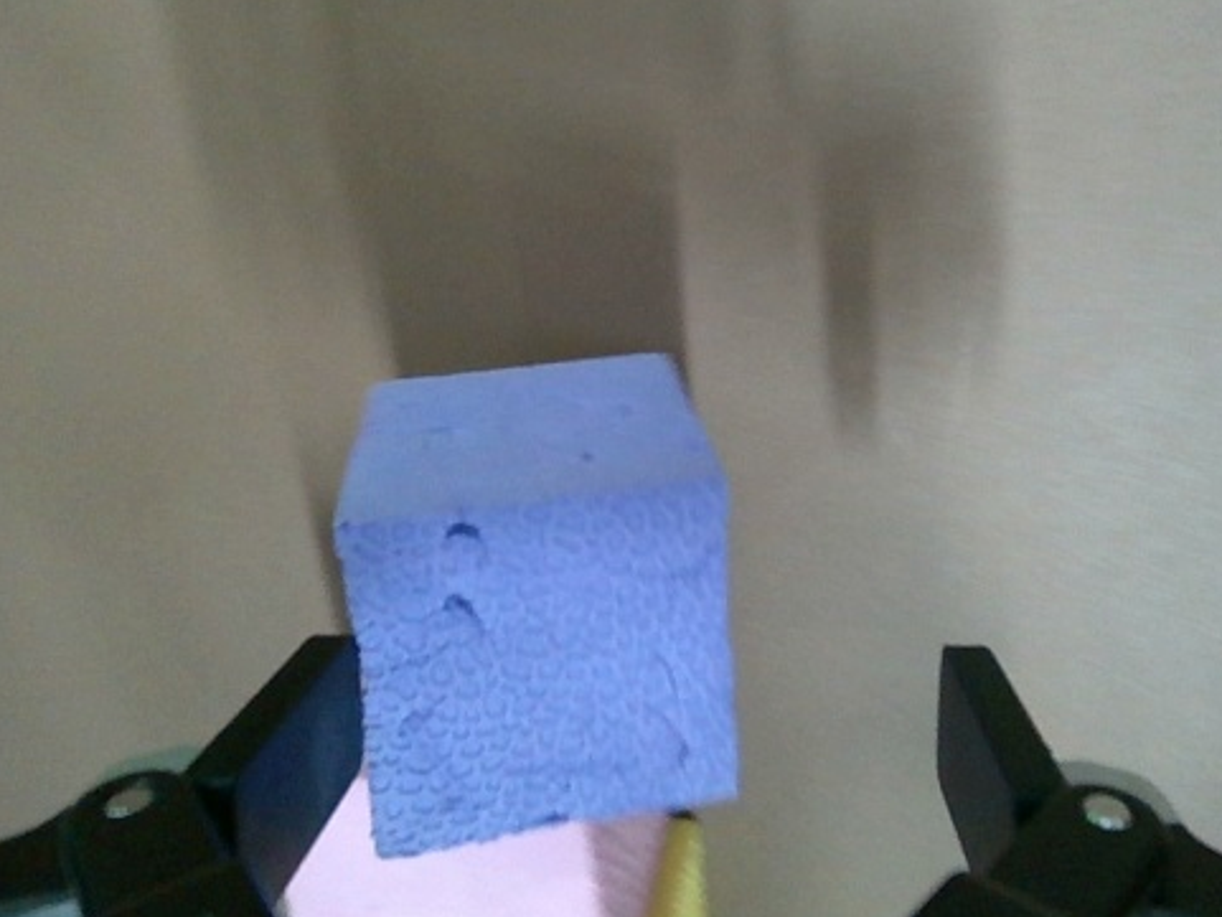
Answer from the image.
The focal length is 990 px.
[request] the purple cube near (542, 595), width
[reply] roughly 0.048 metres
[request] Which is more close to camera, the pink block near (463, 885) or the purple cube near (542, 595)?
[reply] the purple cube
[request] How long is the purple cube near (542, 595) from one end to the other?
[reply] roughly 0.073 metres
